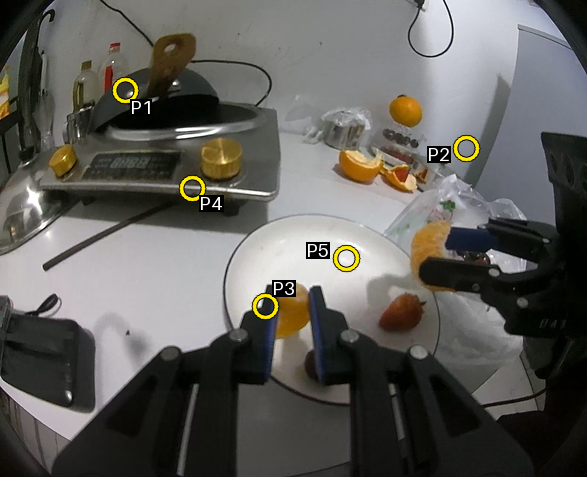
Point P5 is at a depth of 0.231 meters.
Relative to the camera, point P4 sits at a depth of 0.185 meters.
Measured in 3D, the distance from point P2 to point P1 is 1.170 meters.
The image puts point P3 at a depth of 0.100 meters.
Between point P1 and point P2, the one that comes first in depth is point P1.
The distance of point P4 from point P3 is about 0.137 meters.
